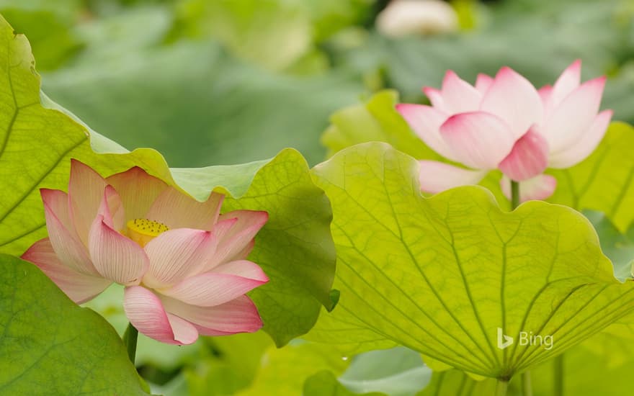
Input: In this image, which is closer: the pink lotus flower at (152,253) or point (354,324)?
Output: pink lotus flower at (152,253)
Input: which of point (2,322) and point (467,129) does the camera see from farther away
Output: point (467,129)
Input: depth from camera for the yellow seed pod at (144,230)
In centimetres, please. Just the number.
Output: 106.2
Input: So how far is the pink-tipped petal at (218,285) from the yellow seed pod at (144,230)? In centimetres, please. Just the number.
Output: 8.5
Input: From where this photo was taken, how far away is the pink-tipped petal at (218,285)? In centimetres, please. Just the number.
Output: 101.8
